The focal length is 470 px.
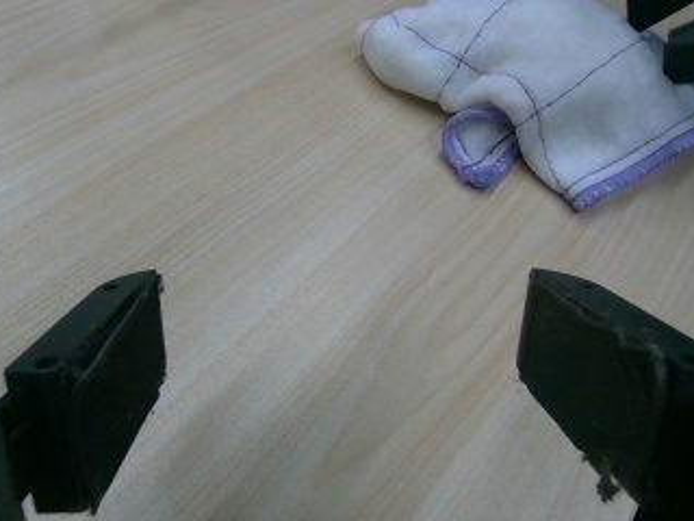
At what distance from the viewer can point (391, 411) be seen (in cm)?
13.1

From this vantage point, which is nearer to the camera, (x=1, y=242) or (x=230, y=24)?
(x=1, y=242)

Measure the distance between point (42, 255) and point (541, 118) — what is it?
7.18 inches

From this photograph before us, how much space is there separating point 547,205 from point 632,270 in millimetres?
37

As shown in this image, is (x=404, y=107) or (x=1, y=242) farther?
(x=404, y=107)

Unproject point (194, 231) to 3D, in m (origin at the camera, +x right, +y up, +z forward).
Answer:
(-0.051, 0.010, 0.152)

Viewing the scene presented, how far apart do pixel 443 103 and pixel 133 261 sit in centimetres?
14.1

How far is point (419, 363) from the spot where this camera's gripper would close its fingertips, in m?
0.04

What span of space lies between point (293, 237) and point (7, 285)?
8.8 centimetres

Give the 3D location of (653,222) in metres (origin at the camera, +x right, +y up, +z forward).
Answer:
(0.119, 0.015, 0.194)

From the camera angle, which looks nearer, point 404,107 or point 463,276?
point 463,276

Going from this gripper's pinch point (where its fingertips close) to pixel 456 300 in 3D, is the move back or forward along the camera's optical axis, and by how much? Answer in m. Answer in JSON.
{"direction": "forward", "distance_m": 0.042}

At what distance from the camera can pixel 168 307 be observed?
136 millimetres

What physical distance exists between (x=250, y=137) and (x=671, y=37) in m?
0.16

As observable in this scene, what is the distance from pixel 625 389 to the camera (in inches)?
2.73

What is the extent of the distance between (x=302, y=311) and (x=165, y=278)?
43 mm

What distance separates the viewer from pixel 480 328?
0.496 ft

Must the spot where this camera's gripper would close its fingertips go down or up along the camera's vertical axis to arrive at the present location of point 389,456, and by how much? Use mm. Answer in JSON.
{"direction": "down", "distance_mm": 44}

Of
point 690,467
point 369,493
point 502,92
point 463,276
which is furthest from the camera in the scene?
point 502,92

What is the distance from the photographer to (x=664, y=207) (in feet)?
0.66

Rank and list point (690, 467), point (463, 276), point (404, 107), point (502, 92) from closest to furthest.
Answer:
point (690, 467), point (463, 276), point (502, 92), point (404, 107)

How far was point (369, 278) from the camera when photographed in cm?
15.4

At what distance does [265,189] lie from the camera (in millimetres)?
167

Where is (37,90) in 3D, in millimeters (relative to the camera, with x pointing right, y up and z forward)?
(-123, 68, 176)

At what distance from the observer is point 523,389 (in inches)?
5.59

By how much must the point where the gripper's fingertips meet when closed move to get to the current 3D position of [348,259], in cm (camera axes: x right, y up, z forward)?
(0.1, 0.8, 4.3)

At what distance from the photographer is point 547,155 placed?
7.53 inches
